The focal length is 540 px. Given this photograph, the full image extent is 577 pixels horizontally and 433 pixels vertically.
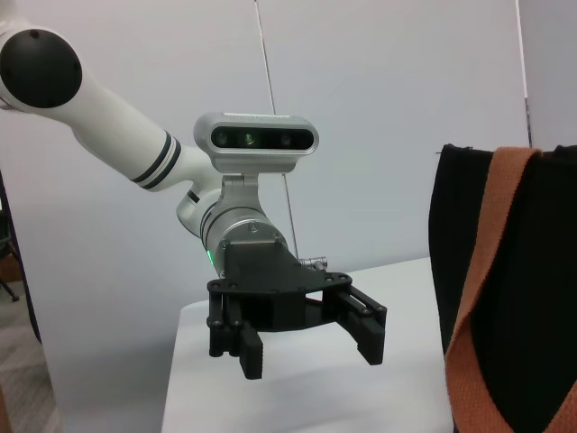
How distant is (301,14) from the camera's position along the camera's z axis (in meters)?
0.81

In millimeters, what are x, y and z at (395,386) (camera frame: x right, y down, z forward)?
(85, 143, 465)

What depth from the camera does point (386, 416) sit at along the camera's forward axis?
0.42 metres

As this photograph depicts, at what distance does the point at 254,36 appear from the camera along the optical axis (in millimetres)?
808

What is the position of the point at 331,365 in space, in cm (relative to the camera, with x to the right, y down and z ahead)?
(3.5, 14.3, 52.7)

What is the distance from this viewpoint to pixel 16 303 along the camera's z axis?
3.35m

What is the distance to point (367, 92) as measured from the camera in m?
0.84

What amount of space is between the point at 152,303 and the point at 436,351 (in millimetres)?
469

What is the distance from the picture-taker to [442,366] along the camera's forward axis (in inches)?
19.32

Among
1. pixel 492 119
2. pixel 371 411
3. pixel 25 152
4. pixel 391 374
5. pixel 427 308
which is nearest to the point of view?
pixel 371 411

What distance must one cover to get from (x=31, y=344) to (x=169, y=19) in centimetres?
222.1

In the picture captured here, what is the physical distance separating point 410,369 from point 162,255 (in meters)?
0.46

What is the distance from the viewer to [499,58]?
34.20 inches

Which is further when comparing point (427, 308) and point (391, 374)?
point (427, 308)

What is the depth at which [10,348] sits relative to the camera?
8.311 feet

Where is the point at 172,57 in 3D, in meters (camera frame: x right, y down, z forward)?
(-0.176, -0.232, 0.794)

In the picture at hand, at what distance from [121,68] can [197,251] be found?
11.32 inches

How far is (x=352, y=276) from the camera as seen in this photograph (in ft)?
2.75

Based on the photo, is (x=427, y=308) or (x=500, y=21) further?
(x=500, y=21)

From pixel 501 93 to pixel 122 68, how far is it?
0.58 metres

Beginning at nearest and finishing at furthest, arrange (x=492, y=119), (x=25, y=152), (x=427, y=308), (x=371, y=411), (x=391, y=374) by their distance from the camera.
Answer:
(x=371, y=411) → (x=391, y=374) → (x=427, y=308) → (x=25, y=152) → (x=492, y=119)

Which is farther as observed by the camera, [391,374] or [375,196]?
[375,196]
